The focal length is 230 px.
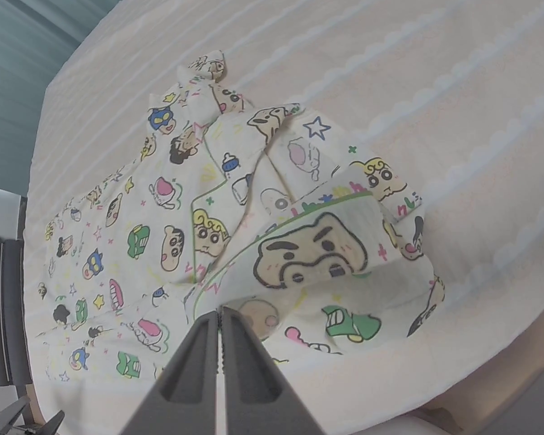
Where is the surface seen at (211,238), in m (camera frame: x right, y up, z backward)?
(-0.058, -0.021, -0.223)

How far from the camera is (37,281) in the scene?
0.376m

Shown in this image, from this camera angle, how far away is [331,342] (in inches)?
6.36

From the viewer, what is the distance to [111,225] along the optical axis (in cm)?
28.8

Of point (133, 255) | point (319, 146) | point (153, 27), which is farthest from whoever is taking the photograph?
point (153, 27)

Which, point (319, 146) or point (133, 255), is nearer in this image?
point (319, 146)

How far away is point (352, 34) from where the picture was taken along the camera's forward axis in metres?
0.234

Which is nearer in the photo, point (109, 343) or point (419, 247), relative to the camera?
point (419, 247)

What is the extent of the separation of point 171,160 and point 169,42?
12.33 inches

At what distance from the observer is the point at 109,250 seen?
0.926 ft

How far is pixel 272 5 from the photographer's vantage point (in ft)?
0.948

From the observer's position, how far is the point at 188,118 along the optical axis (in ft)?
0.837

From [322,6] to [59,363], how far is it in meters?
0.705

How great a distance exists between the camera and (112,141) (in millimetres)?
355

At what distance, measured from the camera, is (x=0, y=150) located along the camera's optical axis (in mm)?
978

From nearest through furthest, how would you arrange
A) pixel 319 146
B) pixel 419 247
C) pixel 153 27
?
pixel 419 247 → pixel 319 146 → pixel 153 27

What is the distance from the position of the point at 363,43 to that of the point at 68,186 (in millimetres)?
596

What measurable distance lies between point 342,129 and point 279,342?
0.201 m

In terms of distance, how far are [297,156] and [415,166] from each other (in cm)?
10.6

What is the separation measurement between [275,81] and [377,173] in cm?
16.2

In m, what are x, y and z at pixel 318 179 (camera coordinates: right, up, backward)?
(0.041, 0.033, -0.209)

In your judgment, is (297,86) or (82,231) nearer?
(297,86)

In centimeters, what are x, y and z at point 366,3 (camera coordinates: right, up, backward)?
(14.4, 27.1, -23.4)
